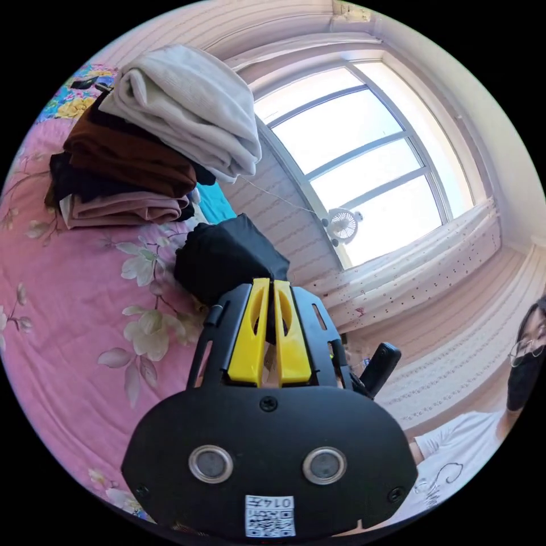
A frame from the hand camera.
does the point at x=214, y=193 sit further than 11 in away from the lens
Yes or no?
yes
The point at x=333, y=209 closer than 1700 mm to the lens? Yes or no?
yes
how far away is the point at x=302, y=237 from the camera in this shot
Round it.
142 cm
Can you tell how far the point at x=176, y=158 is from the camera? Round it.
21 cm
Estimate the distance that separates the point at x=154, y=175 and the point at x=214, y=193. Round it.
50 cm
